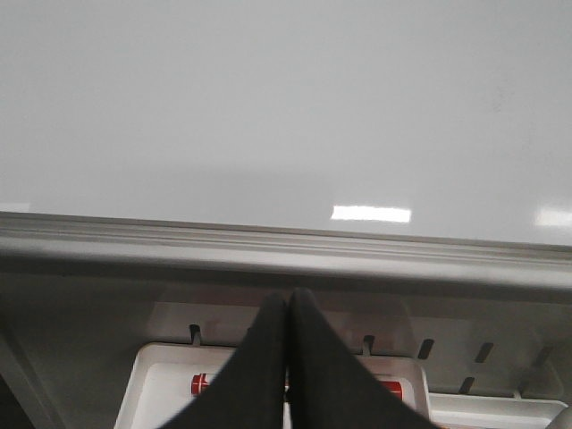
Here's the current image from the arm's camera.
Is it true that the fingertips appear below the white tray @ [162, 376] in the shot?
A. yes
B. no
B. no
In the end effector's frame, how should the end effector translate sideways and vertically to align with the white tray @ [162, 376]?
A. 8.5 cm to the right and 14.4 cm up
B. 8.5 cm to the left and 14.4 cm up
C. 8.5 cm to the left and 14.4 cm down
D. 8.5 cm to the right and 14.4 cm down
C. 8.5 cm to the left and 14.4 cm down
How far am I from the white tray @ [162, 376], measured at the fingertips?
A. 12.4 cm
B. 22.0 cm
B. 22.0 cm
